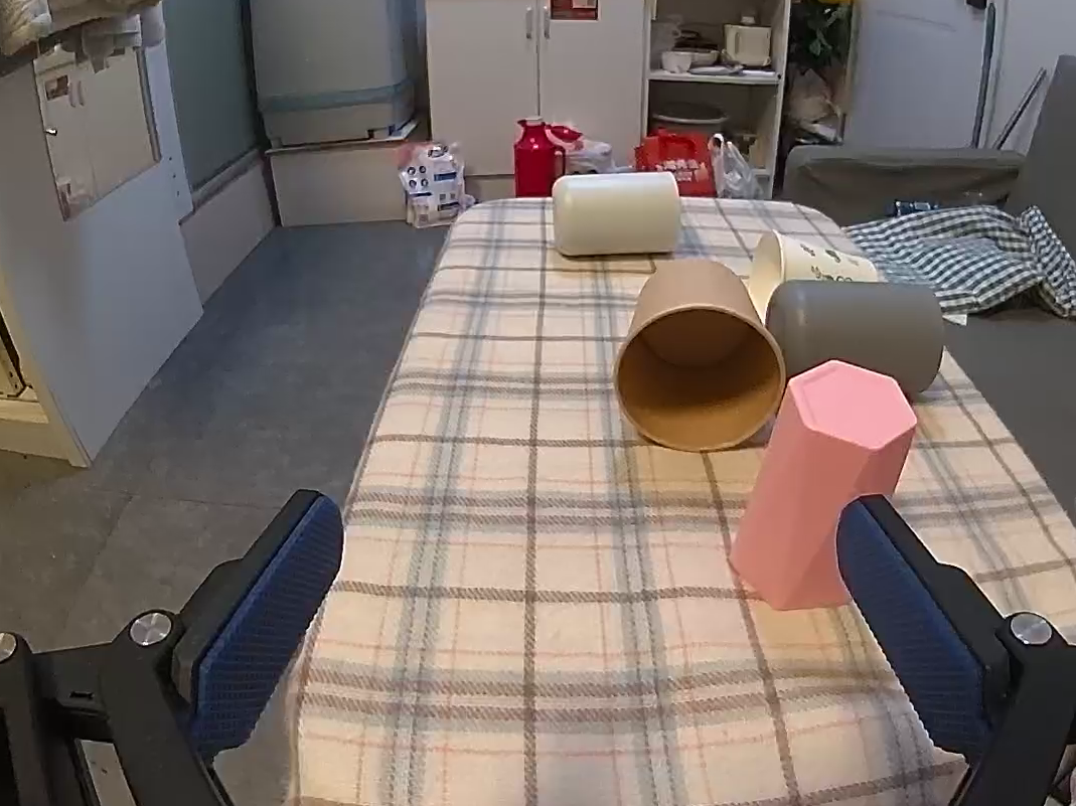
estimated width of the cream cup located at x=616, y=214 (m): 0.071
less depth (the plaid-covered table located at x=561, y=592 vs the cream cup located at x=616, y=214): plaid-covered table
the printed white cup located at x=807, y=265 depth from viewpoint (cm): 40.2
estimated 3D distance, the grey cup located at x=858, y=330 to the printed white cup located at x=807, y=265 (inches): 3.1
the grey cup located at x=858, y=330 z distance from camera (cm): 33.8
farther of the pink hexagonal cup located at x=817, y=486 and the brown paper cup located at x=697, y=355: brown paper cup
